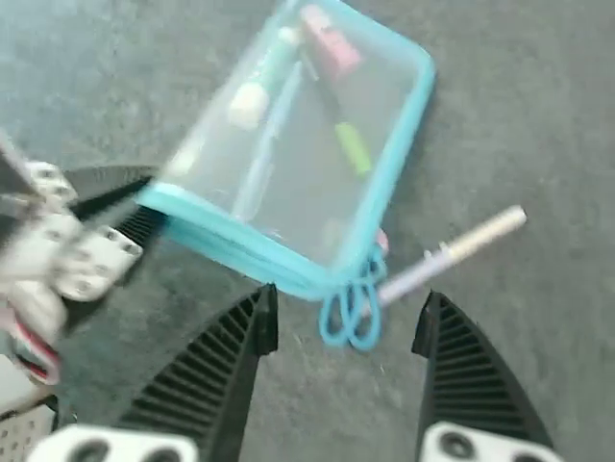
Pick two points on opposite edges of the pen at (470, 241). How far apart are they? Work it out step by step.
Physical span ≈ 12.7 cm
Endpoints: (377, 296), (523, 210)
Apparent span = sqrt((523 - 377)^2 + (296 - 210)^2) = 169 px
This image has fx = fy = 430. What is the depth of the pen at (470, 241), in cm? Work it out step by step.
Depth = focal length * physical span / apparent span = 430 * 12.7 / 169 = 32.3 cm
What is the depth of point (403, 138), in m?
0.320
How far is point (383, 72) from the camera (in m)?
0.333
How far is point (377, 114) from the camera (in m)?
0.327
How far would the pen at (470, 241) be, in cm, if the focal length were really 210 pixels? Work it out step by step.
Depth = focal length * physical span / apparent span = 210 * 12.7 / 169 = 15.8 cm
